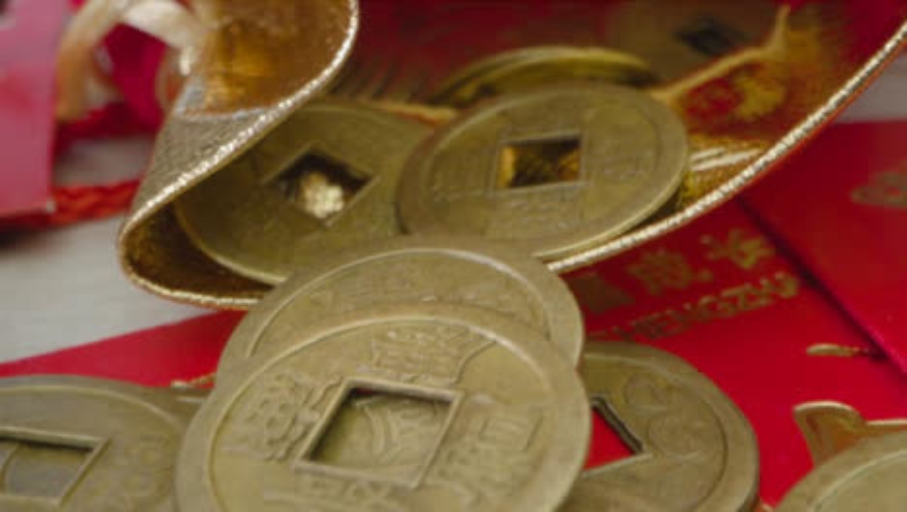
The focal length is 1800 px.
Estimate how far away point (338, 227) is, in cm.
13.9
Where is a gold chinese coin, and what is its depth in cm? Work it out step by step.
Location: (413, 284)
Endpoints: (239, 326), (561, 284)
Size in pixels = sqrt((561 - 239)**2 + (326 - 284)**2) = 325 px
Actual size ~ 2.2 cm
Distance from the camera = focal length * actual size / size in pixels = 1800 * 2.2 / 325 = 12.2 cm
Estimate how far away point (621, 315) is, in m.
0.14
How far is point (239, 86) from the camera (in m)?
0.14
